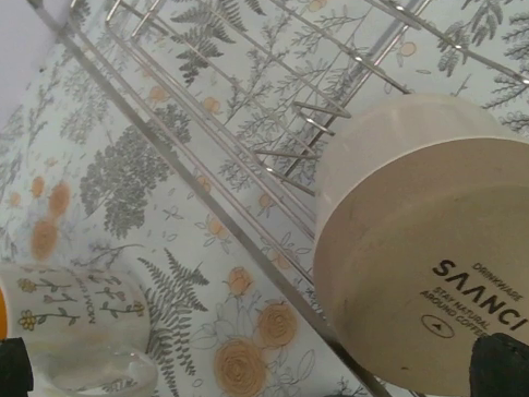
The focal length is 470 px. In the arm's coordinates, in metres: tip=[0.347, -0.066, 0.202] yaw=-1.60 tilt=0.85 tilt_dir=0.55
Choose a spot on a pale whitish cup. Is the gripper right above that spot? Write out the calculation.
Pale whitish cup: pixel (448, 201)
Going straight down, the gripper lands at: (359, 341)
Gap right in the picture: about 0.033 m
Gap up in the picture: about 0.038 m
Picture right, in the arm's axes = (cos(yaw), sin(yaw)) = (cos(-1.60), sin(-1.60)) = (-0.029, -1.000)
Picture up, in the arm's axes = (-sin(yaw), cos(yaw)) = (1.000, -0.029)
Move = gap right * picture right + gap up * picture up = 0.033 * (-0.029, -1.000) + 0.038 * (1.000, -0.029) = (0.037, -0.034) m
Goal = tip + move = (0.347, -0.066) + (0.037, -0.034) = (0.384, -0.100) m
Length of the move = sqrt(0.037^2 + (-0.034)^2) = 0.050 m
Lined up (within 0.02 m)? 0.050 >= 0.02, so no
